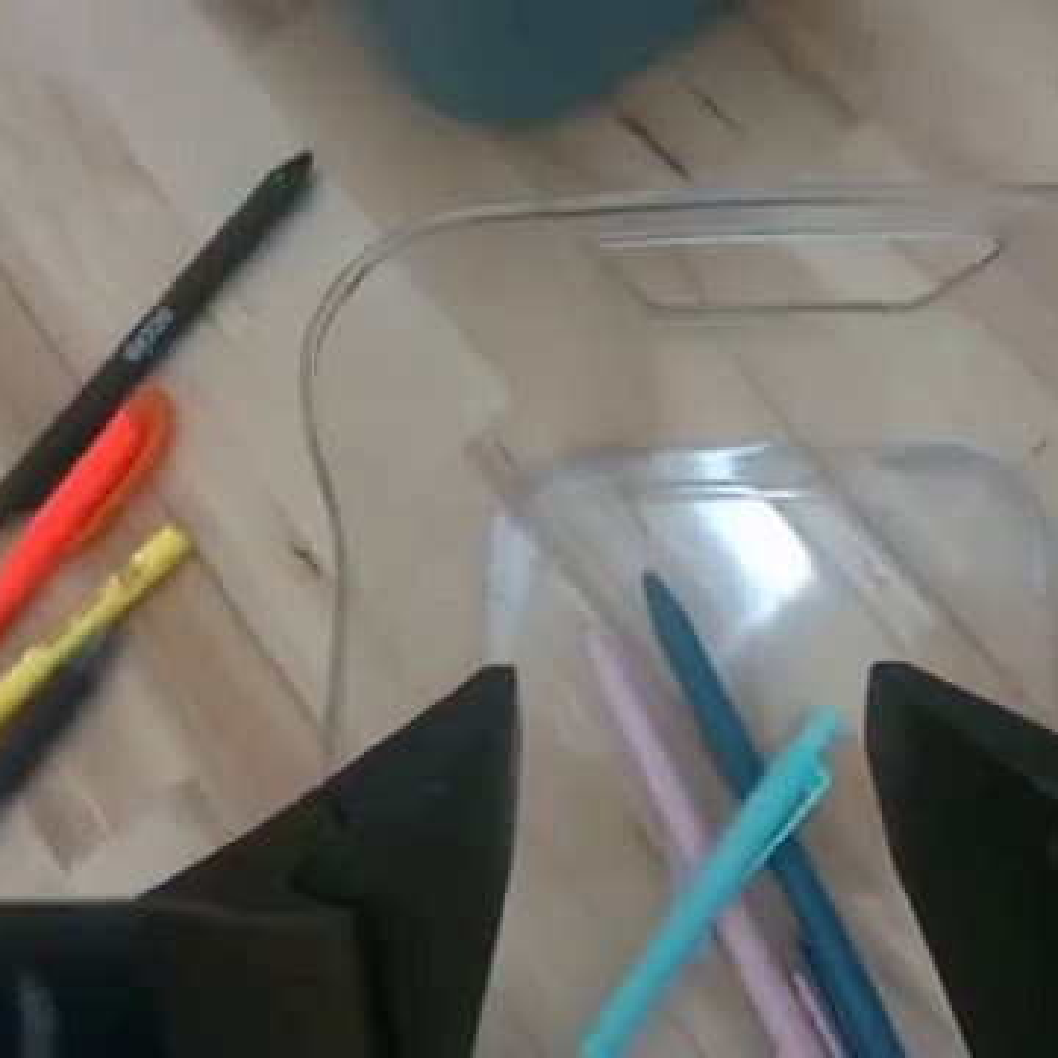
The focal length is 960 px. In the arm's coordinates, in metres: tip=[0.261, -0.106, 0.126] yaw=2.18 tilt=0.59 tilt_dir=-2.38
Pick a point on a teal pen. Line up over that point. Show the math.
Teal pen: pixel (786, 794)
Going straight down, the gripper lands at: (700, 726)
Offset right in the picture: about 0.020 m
Offset up in the picture: about -0.017 m
Picture right, in the arm's axes = (cos(yaw), sin(yaw)) = (cos(2.18), sin(2.18)) = (-0.572, 0.820)
Picture up, in the arm's axes = (-sin(yaw), cos(yaw)) = (-0.820, -0.572)
Move = offset right * picture right + offset up * picture up = 0.020 * (-0.572, 0.820) + (-0.017) * (-0.820, -0.572) = (0.003, 0.026) m
Target = tip + move = (0.261, -0.106) + (0.003, 0.026) = (0.264, -0.080) m
Length of the move = sqrt(0.003^2 + 0.026^2) = 0.026 m
Already lined up (within 0.02 m)? 0.026 >= 0.02, so no
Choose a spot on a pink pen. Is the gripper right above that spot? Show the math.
Pink pen: pixel (786, 1015)
Going straight down, the gripper lands at: (700, 726)
Offset right in the picture: about 0.019 m
Offset up in the picture: about -0.068 m
Picture right, in the arm's axes = (cos(yaw), sin(yaw)) = (cos(2.18), sin(2.18)) = (-0.572, 0.820)
Picture up, in the arm's axes = (-sin(yaw), cos(yaw)) = (-0.820, -0.572)
Move = offset right * picture right + offset up * picture up = 0.019 * (-0.572, 0.820) + (-0.068) * (-0.820, -0.572) = (0.045, 0.054) m
Target = tip + move = (0.261, -0.106) + (0.045, 0.054) = (0.306, -0.052) m
Length of the move = sqrt(0.045^2 + 0.054^2) = 0.070 m
Lined up (within 0.02 m)? 0.070 >= 0.02, so no
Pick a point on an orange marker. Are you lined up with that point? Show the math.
Orange marker: pixel (119, 459)
Going straight down, the gripper lands at: (700, 726)
Offset right in the picture: about -0.163 m
Offset up in the picture: about 0.074 m
Picture right, in the arm's axes = (cos(yaw), sin(yaw)) = (cos(2.18), sin(2.18)) = (-0.572, 0.820)
Picture up, in the arm's axes = (-sin(yaw), cos(yaw)) = (-0.820, -0.572)
Move = offset right * picture right + offset up * picture up = -0.163 * (-0.572, 0.820) + 0.074 * (-0.820, -0.572) = (0.033, -0.176) m
Target = tip + move = (0.261, -0.106) + (0.033, -0.176) = (0.294, -0.282) m
Length of the move = sqrt(0.033^2 + (-0.176)^2) = 0.179 m
Lined up (within 0.02 m)? 0.179 >= 0.02, so no
